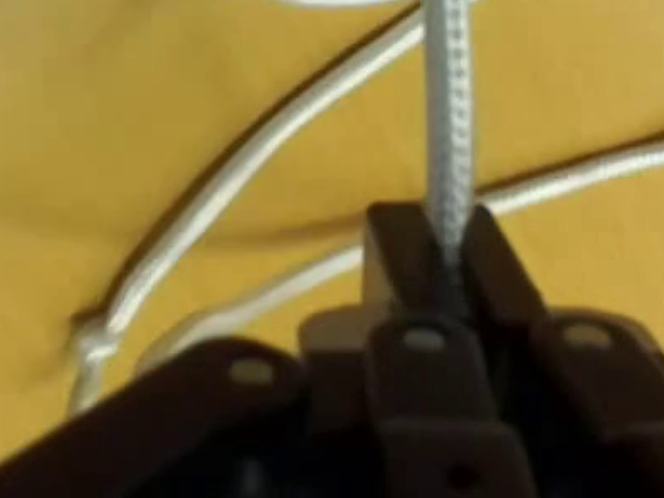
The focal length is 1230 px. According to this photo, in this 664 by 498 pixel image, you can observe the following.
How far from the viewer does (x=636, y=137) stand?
1.128 feet

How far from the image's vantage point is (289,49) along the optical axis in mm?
297

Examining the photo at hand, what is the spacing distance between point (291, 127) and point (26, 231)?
0.229ft

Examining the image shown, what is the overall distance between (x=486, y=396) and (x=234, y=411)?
0.080 feet

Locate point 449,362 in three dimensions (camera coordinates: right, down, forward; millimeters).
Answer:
(11, 11, 127)

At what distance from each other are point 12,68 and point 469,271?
0.523ft

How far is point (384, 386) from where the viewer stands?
12.2 cm

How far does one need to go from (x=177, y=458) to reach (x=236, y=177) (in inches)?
7.92

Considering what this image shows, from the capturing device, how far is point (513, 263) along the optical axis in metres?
0.152

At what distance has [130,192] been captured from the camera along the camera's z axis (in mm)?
300

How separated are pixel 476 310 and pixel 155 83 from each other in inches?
6.43

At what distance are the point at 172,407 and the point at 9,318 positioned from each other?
0.203 meters

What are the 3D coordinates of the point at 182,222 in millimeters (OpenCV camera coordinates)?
(-38, -7, 306)

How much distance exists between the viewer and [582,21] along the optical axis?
32.1 centimetres

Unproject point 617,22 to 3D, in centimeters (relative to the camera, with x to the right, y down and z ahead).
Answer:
(7.3, -5.9, 32.4)

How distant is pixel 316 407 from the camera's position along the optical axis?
126 millimetres

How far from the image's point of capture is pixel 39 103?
0.923 ft

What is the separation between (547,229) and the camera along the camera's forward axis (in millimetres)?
349
